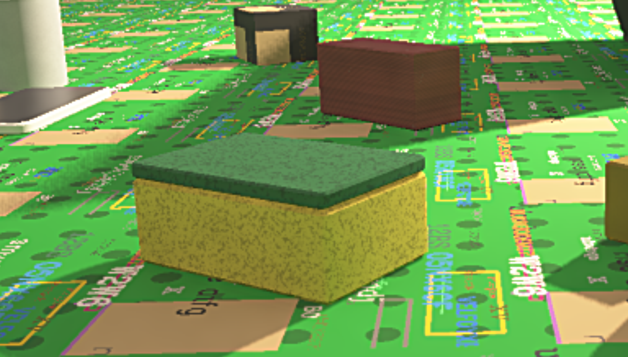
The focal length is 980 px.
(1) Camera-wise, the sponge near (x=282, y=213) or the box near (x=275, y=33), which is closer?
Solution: The sponge
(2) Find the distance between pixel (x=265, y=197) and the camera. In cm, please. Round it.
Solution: 34 cm
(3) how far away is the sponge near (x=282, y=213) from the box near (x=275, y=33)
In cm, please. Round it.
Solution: 60 cm
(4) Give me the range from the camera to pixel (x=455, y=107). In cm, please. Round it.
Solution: 62 cm
